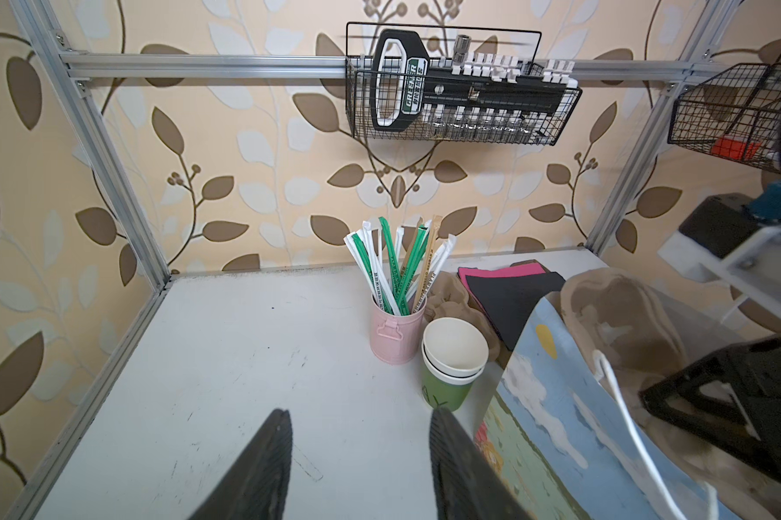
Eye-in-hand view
How far sideways must you move the gripper to be aligned with the pink metal bucket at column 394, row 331? Use a full sentence.

Seen from the wrist camera, the pink metal bucket is offset from the fingertips by 56 mm right.

How far ahead of your fingertips is the pink metal bucket, counting only the way the gripper faces? Use a full sentence.

Depth-wise, along the approach, the pink metal bucket lies in front of the fingers by 316 mm.

